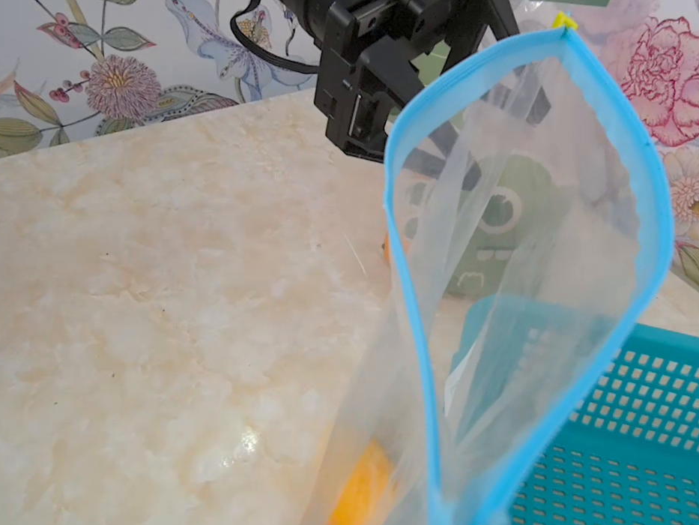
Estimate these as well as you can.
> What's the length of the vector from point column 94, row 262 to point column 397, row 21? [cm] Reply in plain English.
roughly 41.8 cm
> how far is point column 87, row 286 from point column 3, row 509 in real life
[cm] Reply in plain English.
It comes to 20.3 cm.
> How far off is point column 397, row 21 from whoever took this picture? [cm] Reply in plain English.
Approximately 25.8 cm.
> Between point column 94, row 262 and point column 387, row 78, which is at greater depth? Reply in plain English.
Point column 94, row 262 is the more distant one.
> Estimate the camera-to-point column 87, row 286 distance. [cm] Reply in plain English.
The depth is 52.8 cm.
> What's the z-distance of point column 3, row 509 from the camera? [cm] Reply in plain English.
It's roughly 38.0 cm from the lens.
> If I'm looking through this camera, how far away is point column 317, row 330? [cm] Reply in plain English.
48.9 cm or so.
